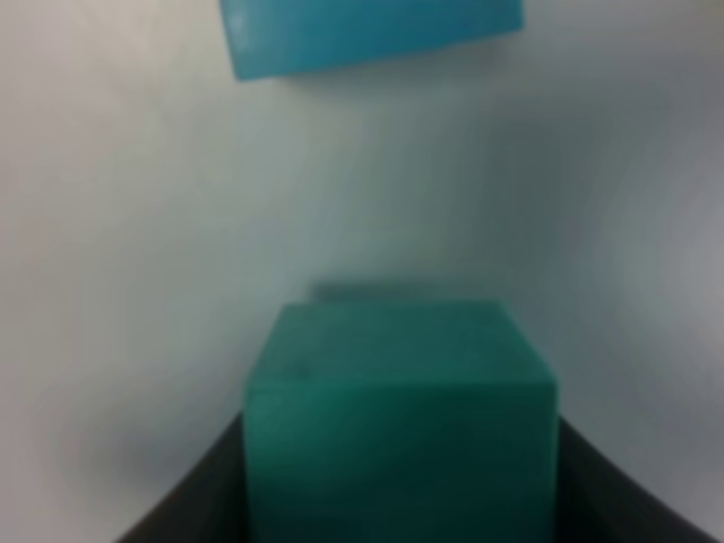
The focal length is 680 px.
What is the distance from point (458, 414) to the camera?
3.63 inches

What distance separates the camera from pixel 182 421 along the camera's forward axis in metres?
0.14

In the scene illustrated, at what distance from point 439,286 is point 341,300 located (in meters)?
0.02

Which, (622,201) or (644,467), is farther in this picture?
(622,201)

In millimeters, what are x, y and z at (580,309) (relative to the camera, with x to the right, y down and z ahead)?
(45, 7, 140)

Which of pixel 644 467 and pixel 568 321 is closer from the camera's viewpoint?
pixel 644 467

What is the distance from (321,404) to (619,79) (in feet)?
0.28

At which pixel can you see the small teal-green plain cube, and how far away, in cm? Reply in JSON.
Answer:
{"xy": [402, 419], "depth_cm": 9.2}

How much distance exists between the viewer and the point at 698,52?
12.9 cm

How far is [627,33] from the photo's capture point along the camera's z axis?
0.415 feet

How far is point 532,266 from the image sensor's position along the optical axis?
0.448 ft

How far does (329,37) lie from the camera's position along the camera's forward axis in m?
0.10

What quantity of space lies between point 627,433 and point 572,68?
78 mm

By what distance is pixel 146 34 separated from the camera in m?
0.12

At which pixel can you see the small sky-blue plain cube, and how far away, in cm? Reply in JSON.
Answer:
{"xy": [372, 27], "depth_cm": 10.2}

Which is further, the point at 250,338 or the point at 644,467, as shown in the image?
the point at 250,338

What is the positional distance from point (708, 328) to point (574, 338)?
0.03m

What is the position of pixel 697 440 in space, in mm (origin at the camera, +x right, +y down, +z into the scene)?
(49, 24, 99)

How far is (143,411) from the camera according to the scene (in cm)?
13.5
